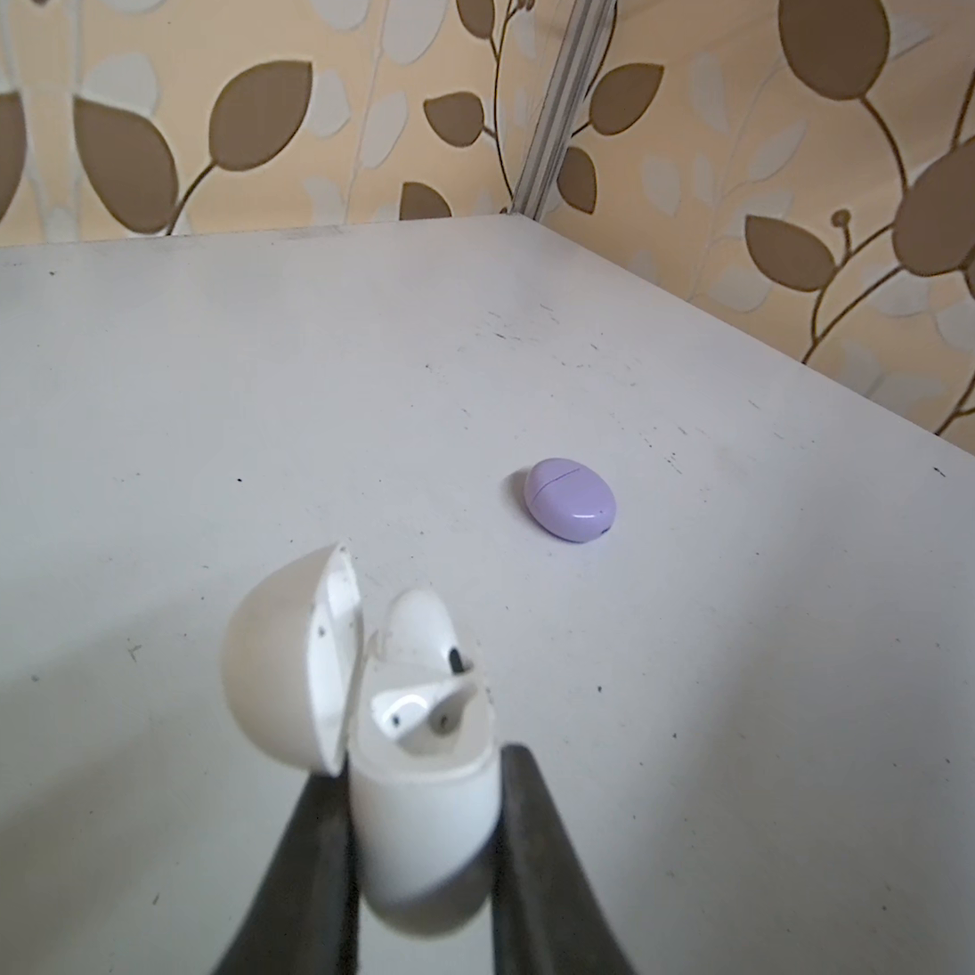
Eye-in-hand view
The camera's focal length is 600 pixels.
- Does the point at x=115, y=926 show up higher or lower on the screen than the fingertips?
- The point at x=115, y=926 is lower in the photo.
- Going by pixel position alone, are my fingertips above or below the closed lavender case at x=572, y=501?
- The fingertips appear below the closed lavender case at x=572, y=501 in the photo.
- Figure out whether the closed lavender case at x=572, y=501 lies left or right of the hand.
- I'm going with right.
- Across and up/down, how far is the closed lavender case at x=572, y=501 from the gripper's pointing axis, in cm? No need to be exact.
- Move the gripper 8 cm to the right and 8 cm down.
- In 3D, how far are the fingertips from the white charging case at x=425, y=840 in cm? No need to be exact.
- About 2 cm straight-line.
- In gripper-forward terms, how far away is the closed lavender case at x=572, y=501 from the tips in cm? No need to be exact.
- Roughly 20 cm.
